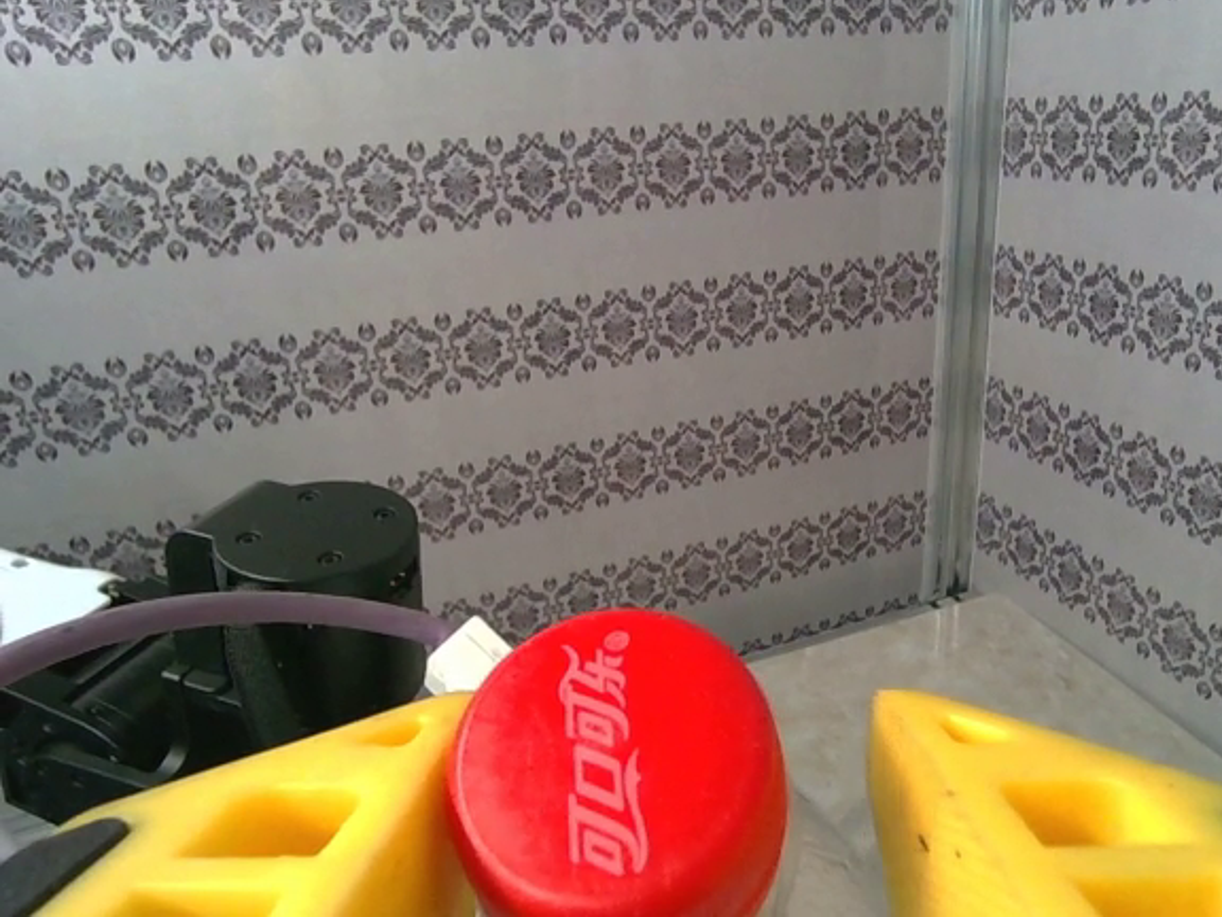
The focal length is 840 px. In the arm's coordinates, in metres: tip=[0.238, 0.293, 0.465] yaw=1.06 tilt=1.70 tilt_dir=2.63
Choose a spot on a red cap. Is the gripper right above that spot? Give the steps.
Red cap: pixel (620, 784)
Spot straight below the gripper: (685, 732)
Gap right in the picture ≈ -0.004 m
Gap up in the picture ≈ -0.021 m
Picture right, in the arm's axes = (cos(yaw), sin(yaw)) = (cos(1.06), sin(1.06)) = (0.489, 0.872)
Picture up, in the arm's axes = (-sin(yaw), cos(yaw)) = (-0.872, 0.489)
Move = gap right * picture right + gap up * picture up = -0.004 * (0.489, 0.872) + (-0.021) * (-0.872, 0.489) = (0.016, -0.014) m
Goal = tip + move = (0.238, 0.293) + (0.016, -0.014) = (0.254, 0.279) m
Distance to move = sqrt(0.016^2 + (-0.014)^2) = 0.021 m
Lined up (within 0.02 m)? 0.021 >= 0.02, so no
